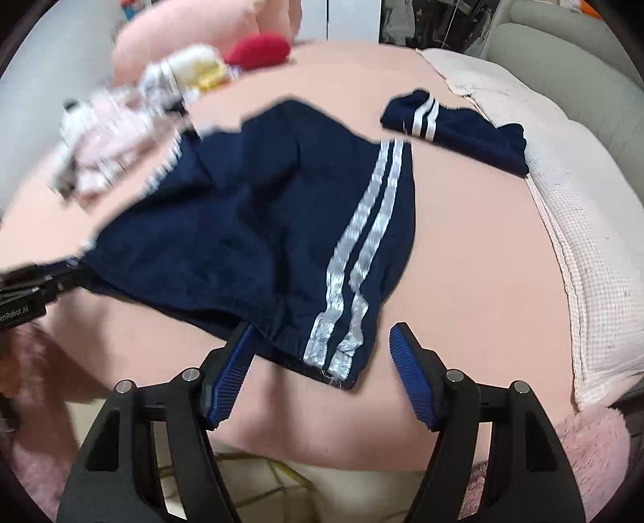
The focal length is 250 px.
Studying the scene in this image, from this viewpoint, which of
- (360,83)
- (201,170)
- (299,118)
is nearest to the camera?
(201,170)

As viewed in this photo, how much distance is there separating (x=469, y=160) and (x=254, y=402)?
36.8 centimetres

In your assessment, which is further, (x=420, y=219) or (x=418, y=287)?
(x=420, y=219)

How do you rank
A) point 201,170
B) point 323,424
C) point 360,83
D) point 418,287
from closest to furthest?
point 323,424, point 418,287, point 201,170, point 360,83

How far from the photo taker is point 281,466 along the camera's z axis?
0.109m

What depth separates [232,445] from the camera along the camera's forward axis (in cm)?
11.9

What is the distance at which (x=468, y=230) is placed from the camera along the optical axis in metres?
0.209

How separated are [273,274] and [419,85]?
0.594 meters

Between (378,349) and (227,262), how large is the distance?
0.403 feet

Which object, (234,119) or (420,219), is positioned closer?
(420,219)

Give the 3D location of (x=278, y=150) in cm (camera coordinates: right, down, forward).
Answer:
(-4.1, -11.1, 23.0)

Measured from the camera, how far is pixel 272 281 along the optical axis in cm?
16.1

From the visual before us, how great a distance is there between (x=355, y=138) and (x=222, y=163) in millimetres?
149

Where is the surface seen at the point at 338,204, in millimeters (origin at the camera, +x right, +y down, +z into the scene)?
(16, -49, 208)

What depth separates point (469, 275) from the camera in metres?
0.182

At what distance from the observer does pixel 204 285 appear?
0.165m

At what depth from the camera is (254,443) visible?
0.395 feet

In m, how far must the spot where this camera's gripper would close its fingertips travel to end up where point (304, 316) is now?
0.028

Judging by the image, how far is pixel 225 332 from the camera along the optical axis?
0.507ft

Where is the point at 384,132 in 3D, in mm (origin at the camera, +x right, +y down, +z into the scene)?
(92, -181, 306)

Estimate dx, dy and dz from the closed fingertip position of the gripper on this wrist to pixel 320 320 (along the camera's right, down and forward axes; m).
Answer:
(-0.001, 0.001, 0.023)

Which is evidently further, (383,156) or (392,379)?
(383,156)

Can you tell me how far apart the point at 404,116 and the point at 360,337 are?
0.986 ft

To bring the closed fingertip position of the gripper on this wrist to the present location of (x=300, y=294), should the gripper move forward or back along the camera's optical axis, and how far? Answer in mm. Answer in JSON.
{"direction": "forward", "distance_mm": 35}

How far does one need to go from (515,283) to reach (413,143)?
0.728 feet

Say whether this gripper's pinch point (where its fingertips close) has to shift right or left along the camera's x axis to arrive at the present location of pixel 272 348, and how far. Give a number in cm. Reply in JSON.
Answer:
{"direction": "left", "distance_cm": 3.0}

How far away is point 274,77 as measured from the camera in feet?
1.561
